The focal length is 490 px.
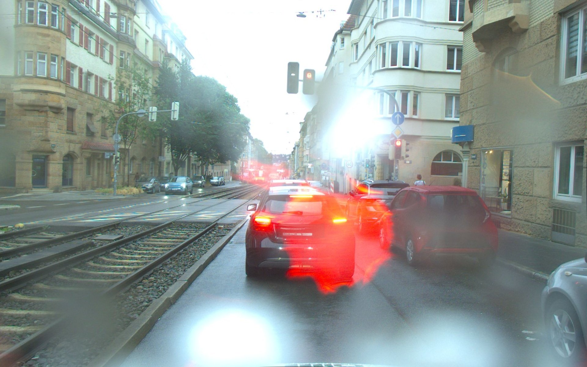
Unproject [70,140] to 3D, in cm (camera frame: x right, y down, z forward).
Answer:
(-1716, -289, 3721)

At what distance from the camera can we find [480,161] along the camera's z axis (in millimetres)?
17455

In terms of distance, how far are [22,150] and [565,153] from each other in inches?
1307

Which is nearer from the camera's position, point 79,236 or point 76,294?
point 76,294

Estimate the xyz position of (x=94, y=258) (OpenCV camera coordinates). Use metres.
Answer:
(-3.98, 1.45, 9.63)

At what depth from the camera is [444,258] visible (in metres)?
9.15

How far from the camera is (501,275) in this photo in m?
8.41

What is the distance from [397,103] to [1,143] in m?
25.2

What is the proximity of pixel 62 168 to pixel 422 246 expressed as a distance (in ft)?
109

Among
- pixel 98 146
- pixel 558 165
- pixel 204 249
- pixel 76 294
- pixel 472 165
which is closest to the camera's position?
pixel 76 294

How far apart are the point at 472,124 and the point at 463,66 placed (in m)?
2.65

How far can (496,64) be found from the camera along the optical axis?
1666 cm

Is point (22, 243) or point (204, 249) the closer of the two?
point (204, 249)

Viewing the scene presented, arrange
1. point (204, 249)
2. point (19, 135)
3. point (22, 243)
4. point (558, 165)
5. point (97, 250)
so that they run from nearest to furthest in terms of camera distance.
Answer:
point (97, 250) < point (204, 249) < point (22, 243) < point (558, 165) < point (19, 135)

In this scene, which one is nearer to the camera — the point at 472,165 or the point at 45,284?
the point at 45,284

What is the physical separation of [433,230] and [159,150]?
6186cm

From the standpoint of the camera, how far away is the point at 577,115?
11732mm

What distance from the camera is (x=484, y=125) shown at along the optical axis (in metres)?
17.2

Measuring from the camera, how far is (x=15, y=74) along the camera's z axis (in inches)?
1323

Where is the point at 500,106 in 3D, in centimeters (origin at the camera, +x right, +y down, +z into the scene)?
(654, -227, 1594)

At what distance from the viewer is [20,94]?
109 feet

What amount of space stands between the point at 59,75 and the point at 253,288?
32.3 metres

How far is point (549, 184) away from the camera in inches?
507
